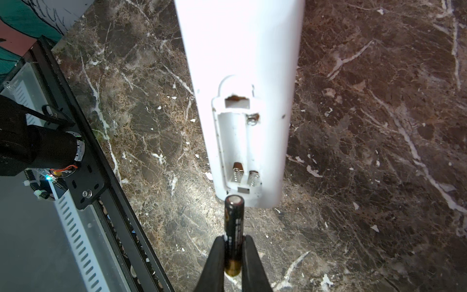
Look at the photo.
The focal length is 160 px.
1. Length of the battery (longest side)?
0.044 meters
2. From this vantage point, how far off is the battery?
0.078 meters
